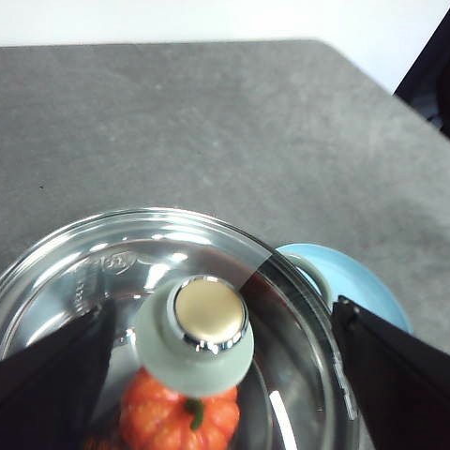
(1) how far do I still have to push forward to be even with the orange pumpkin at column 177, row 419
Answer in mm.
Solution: 105 millimetres
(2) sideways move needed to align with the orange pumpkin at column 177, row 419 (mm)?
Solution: left 31 millimetres
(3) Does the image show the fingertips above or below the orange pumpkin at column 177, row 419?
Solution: above
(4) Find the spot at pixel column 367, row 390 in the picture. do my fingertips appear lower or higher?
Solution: higher
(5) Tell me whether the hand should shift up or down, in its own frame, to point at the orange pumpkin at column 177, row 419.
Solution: down
